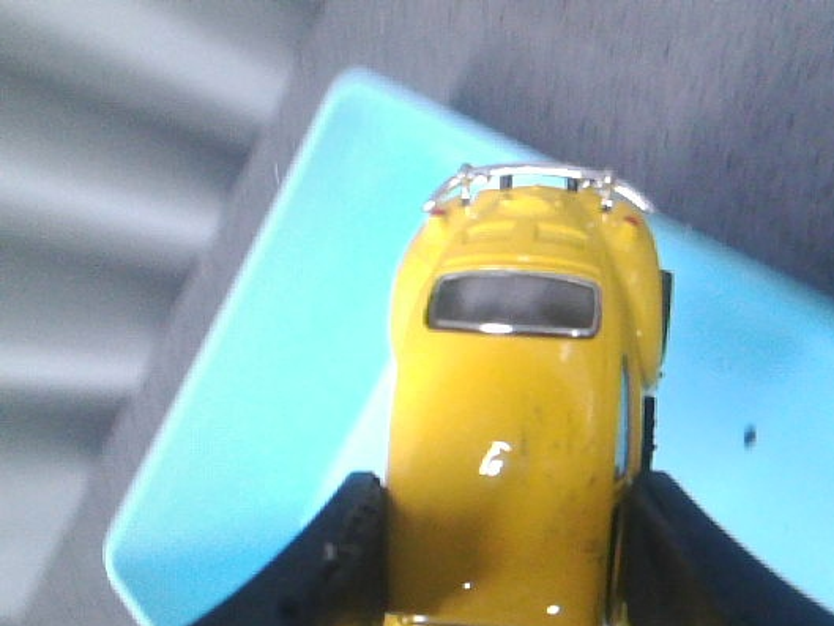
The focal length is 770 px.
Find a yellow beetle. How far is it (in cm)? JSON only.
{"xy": [530, 298], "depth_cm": 10.9}
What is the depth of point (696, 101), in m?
0.33
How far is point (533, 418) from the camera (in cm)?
10.5
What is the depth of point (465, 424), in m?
0.11
